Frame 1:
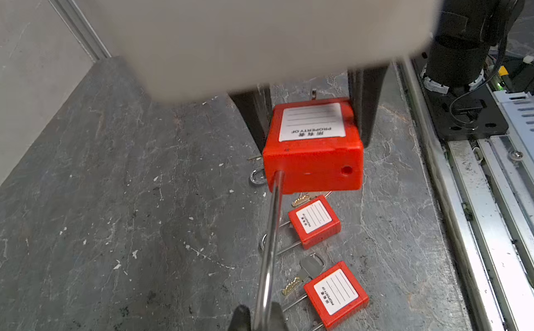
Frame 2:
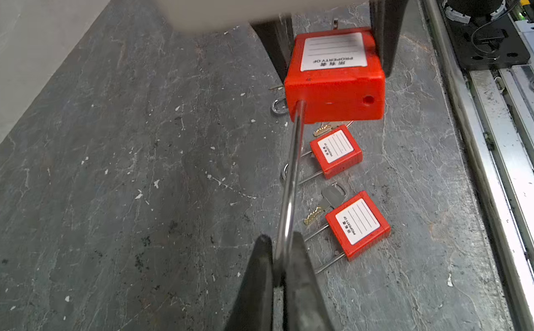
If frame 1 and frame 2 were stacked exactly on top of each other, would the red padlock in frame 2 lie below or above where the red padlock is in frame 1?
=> above
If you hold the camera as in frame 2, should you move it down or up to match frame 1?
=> up
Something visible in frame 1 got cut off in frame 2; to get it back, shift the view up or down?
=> up
